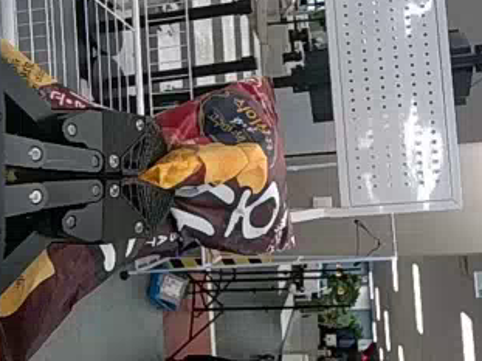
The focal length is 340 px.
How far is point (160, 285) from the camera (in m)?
2.230
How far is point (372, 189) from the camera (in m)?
0.547
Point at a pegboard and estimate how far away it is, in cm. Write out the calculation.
Position in the image: (388, 44)
Edge pixels: (333, 103), (452, 94)
Size in pixels = √((452 - 333)² + (103 - 94)²) = 119 px
Actual size ≈ 19.4 cm
Depth = focal length × actual size / size in pixels = 340 × 19.4 / 119 = 55.4 cm
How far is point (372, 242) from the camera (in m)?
2.164
